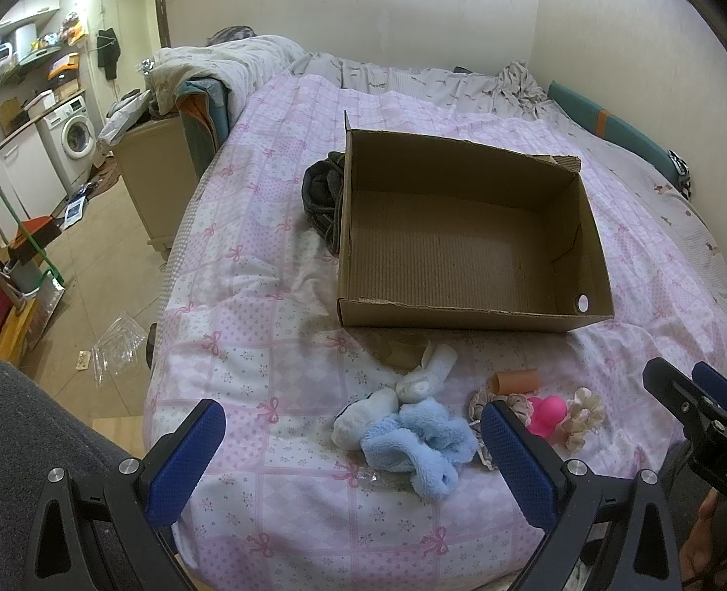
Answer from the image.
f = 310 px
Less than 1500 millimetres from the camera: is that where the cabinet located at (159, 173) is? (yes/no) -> yes
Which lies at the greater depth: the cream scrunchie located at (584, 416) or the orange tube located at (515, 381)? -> the orange tube
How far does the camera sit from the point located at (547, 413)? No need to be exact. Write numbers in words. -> two hundred twenty-one millimetres
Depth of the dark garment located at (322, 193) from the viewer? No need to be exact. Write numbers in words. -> three hundred ninety-six millimetres
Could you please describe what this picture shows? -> A gripper's fingers reach over a bed with a pale patterned sheet, where an open, empty box sits behind a group of small items, with a tiled floor and a washing machine off to the left.
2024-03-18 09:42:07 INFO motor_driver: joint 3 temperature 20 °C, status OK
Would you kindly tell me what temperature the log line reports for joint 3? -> The log reports 20 °C for joint 3.
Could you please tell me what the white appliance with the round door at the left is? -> It is a front-loading washing machine.
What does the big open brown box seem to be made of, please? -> Corrugated cardboard
